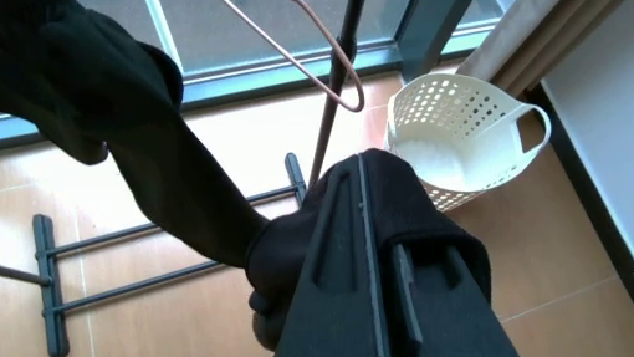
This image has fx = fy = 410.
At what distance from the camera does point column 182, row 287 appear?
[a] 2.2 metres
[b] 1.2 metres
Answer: b
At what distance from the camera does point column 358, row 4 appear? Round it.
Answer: 0.5 metres
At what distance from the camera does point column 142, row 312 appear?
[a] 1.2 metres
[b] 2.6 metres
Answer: a
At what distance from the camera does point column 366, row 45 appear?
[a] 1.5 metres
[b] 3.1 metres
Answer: a
